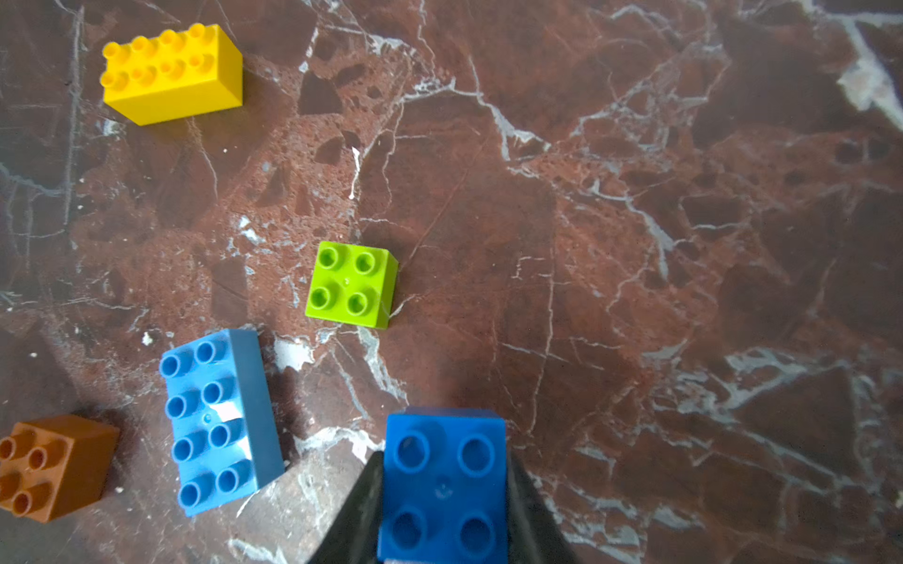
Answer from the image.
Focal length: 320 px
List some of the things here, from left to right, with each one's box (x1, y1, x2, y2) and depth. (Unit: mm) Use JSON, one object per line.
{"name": "yellow toy brick", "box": [100, 23, 243, 125], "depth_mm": 162}
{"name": "light blue toy brick", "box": [159, 329, 284, 517], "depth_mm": 132}
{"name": "lime green toy brick", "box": [305, 242, 398, 329], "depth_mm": 136}
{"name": "light blue toy brick", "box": [378, 408, 507, 564], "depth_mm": 79}

